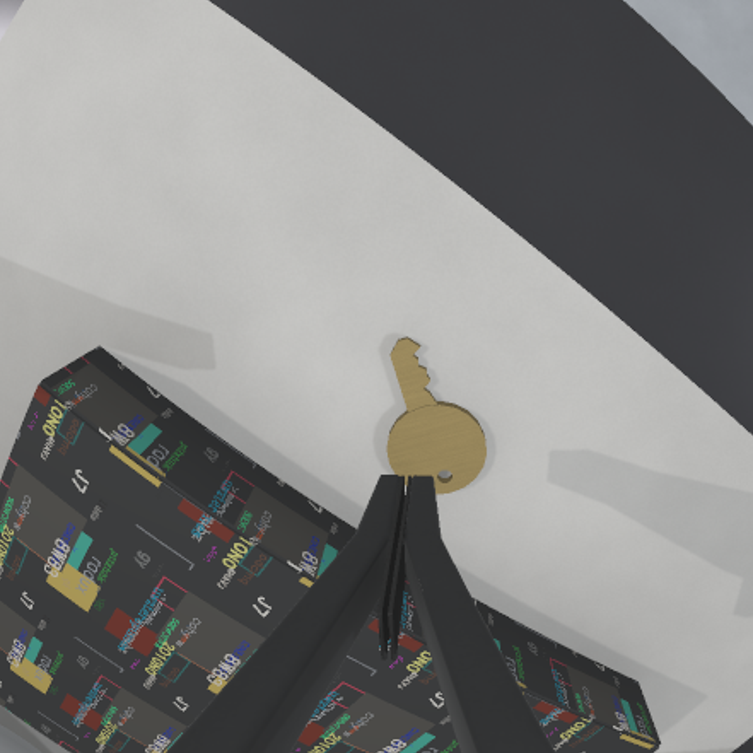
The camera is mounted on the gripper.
Q: Operator question: is the book on the right of the gripper?
A: no
Q: What lateral correction lines the TCP up with the key (cm)? Just the number. Count right as positive.
A: 0.3
Q: How big is the sideways gap from the hand to the spot at (280,576), and which way (cm)? Just the number. Count right as positive.
A: -3.3
Q: Distance the end effector must still advance to come level with the book (cm)? Just the number.
A: 1.0
Q: In gripper coordinates, how is the spot at (105,289) offset from the fingertips (cm)? Just the number. Count right and down and forward as positive.
A: -8.6, -3.4, 4.2
Q: Estimate the left/right move needed to align the gripper with the spot at (685,750). In cm, please. Just the number. Count right as positive.
A: 10.4
